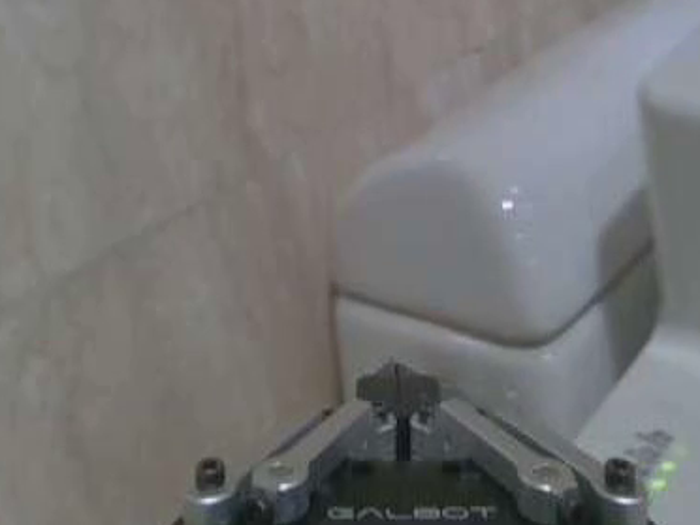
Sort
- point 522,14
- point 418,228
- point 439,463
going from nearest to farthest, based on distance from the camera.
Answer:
point 439,463, point 418,228, point 522,14

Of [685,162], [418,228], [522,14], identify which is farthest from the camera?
[522,14]

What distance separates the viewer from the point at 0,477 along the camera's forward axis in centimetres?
29.8

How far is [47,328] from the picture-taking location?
1.006 feet

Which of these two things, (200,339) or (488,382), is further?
(200,339)

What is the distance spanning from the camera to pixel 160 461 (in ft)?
1.123

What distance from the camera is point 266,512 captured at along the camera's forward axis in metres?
0.133

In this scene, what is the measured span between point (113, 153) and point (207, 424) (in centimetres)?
12.4

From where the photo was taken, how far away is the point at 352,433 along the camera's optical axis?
0.520ft

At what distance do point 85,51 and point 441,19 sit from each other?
10.30 inches

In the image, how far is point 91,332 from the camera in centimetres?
31.9

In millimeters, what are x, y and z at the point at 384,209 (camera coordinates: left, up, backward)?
(-18, 21, -319)

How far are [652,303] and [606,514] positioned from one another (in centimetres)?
19.0

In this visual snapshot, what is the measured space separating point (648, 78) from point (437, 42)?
248 mm

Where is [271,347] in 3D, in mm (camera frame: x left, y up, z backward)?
(47, -38, -381)

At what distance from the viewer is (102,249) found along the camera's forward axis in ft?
1.050

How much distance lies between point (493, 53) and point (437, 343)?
27.1cm

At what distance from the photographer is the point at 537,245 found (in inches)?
10.01

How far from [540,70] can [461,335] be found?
0.151 m

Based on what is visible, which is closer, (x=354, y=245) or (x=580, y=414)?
(x=580, y=414)

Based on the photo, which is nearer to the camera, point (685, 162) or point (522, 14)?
point (685, 162)

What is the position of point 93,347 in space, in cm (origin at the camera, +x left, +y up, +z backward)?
(12.9, -3.2, -32.0)

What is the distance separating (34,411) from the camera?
1.001 ft
